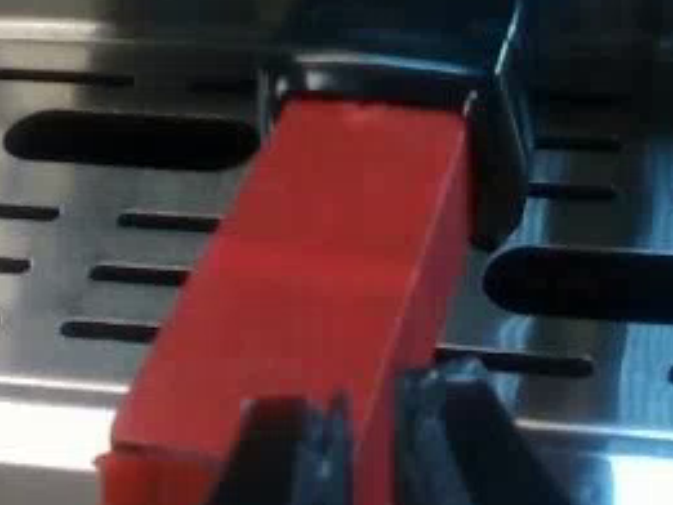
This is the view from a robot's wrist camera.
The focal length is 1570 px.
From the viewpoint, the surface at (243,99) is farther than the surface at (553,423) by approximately 0.083 m.
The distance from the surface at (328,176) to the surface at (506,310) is 0.149 m.
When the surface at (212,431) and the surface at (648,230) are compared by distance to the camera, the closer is the surface at (212,431).
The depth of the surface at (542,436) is 0.259 m.
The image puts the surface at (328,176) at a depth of 0.146 m.
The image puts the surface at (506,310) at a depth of 0.291 m.
